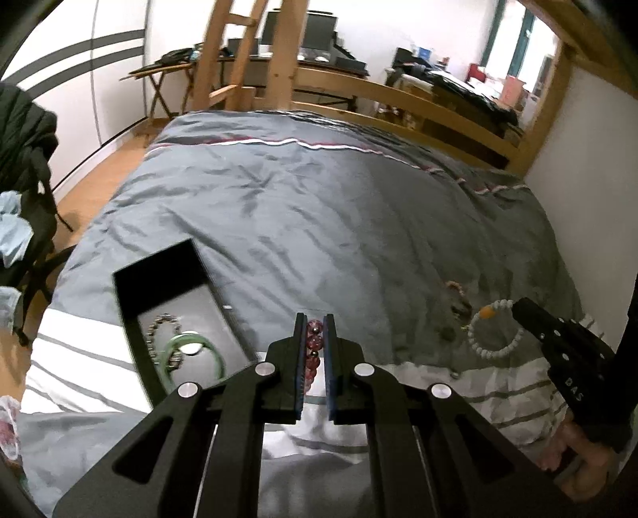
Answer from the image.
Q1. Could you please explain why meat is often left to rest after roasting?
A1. Resting lets the juices settle back through the meat, so fewer run out when it is carved.

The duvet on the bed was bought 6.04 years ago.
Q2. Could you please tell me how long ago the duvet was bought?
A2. 6.04 years ago

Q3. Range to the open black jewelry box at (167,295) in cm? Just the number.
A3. 28.8

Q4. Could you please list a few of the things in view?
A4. Bed, bracelets, box, gripper, chair, desk

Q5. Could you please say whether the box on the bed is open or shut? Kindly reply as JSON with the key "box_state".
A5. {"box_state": "open"}

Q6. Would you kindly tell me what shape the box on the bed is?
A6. The box is rectangular.

